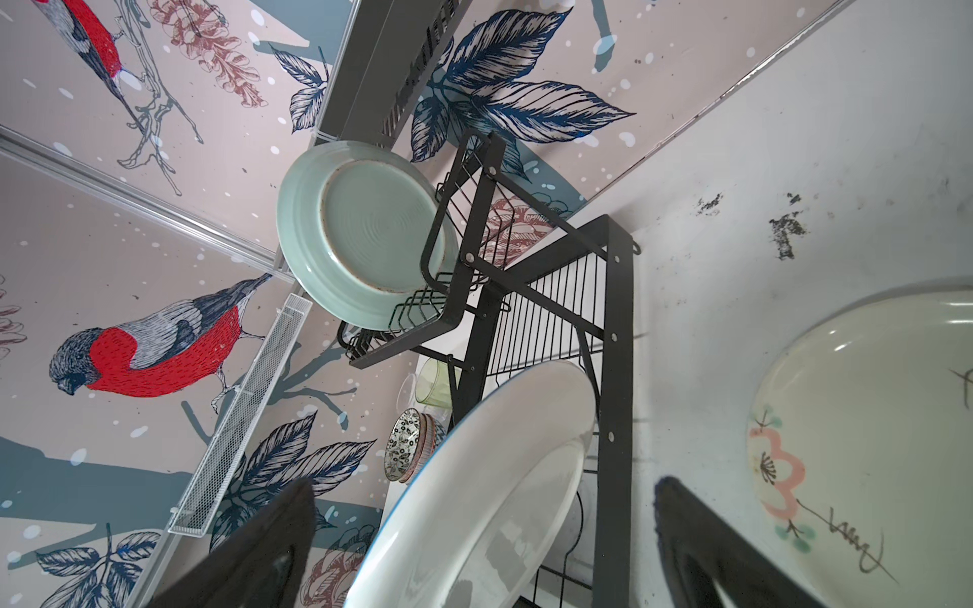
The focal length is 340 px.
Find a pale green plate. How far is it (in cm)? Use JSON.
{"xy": [356, 201], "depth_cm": 33.6}
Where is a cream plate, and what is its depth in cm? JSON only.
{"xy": [859, 429], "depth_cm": 22.6}
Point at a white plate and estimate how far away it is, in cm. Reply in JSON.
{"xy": [464, 539], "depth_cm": 15.2}
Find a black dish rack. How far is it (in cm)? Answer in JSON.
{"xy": [552, 309], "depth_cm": 32.8}
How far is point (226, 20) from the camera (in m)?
0.487
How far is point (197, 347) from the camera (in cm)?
73.9
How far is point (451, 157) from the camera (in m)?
0.616
